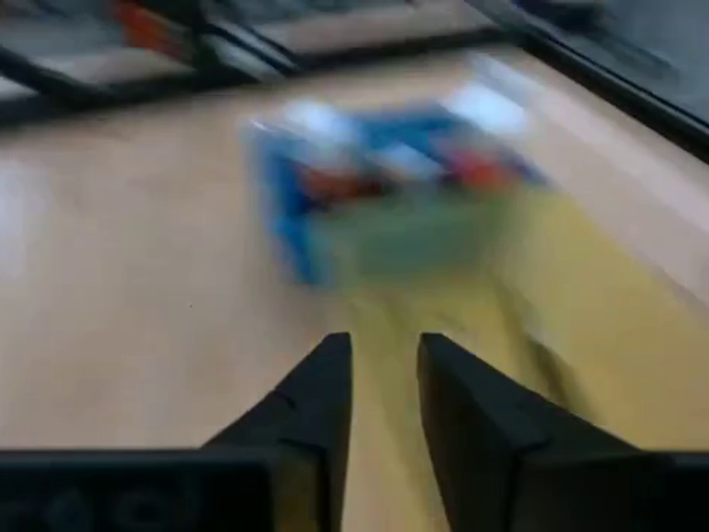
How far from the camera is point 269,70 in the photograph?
1.684 feet

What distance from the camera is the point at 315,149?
0.243 metres

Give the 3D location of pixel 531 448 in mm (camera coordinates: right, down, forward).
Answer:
(22, 22, 59)

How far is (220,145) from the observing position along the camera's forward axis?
0.440 m

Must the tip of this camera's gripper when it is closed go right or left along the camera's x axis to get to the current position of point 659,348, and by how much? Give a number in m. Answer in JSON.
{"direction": "right", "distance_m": 0.116}

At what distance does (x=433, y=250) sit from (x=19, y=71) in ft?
1.426

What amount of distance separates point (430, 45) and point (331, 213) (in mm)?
399

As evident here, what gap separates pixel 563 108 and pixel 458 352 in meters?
0.447

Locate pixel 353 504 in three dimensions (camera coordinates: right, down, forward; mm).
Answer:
(0, 102, 203)

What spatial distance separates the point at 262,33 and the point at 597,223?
39.8 centimetres

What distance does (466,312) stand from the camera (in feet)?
0.913

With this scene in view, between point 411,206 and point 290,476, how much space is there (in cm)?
22.1

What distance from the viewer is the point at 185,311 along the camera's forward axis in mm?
288

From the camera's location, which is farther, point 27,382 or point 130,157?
point 130,157

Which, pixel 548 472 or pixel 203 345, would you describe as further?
pixel 203 345

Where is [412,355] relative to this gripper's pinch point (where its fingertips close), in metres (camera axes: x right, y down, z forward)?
(0.025, 0.029, 0.148)

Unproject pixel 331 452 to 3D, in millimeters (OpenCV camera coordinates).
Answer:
(-3, 26, 66)

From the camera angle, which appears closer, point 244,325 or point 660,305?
point 660,305

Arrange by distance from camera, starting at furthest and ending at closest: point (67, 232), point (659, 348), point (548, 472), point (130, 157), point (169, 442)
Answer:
point (130, 157) > point (67, 232) > point (169, 442) > point (659, 348) > point (548, 472)

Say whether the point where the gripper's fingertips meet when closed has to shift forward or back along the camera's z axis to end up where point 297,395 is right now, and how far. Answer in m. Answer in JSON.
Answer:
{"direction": "back", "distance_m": 0.036}

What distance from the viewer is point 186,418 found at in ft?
0.771

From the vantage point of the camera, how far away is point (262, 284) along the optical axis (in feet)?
0.997

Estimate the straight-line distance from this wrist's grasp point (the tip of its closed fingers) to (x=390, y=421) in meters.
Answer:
0.133

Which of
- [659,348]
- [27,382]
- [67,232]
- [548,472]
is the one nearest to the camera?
[548,472]

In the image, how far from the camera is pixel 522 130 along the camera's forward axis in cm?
43.8

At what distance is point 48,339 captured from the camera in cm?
27.5
